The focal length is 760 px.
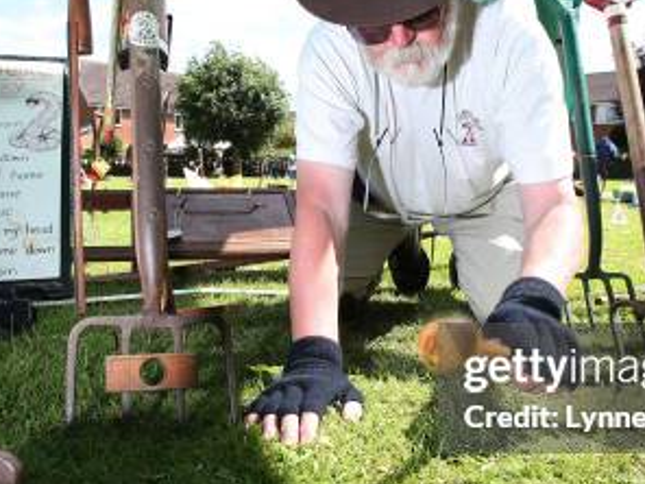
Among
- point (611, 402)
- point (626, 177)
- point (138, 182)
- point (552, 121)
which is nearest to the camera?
point (552, 121)

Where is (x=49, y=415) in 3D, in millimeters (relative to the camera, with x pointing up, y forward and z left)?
(-501, 2210, 792)

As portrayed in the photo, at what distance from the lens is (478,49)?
2060 mm

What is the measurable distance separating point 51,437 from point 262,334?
138cm

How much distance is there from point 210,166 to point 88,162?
3251 cm

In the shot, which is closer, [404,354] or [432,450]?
[432,450]

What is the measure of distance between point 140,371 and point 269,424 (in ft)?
2.59

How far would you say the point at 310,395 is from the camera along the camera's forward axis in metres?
1.41

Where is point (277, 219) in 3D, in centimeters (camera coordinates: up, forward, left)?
(14, 453, 27)

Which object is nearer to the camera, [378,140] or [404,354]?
[378,140]

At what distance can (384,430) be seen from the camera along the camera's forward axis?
221 cm

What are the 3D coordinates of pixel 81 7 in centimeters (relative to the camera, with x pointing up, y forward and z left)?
(87, 283, 89)

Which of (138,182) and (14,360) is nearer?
(138,182)

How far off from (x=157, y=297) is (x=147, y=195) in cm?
30

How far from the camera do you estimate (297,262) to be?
1818 mm

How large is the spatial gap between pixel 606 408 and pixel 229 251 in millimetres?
2095

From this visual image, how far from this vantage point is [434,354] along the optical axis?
1086mm

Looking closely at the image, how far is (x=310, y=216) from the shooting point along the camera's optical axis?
6.24ft

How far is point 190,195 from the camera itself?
467 cm

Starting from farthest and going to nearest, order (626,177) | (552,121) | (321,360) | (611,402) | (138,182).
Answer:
(626,177) > (611,402) > (138,182) > (552,121) > (321,360)

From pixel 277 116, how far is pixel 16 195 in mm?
36836

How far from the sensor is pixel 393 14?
5.11 feet

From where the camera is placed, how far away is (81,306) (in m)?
3.20
